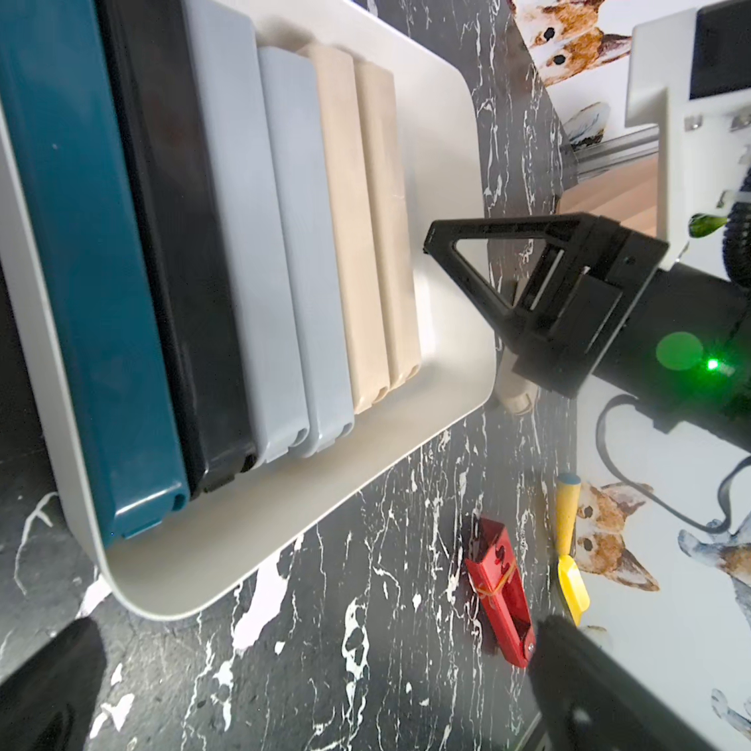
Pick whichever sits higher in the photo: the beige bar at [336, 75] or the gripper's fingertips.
In the photo, the beige bar at [336, 75] appears higher than the gripper's fingertips.
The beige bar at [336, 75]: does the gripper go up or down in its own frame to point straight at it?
Go up.
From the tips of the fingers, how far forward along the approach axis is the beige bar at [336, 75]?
About 14.2 centimeters along the axis.
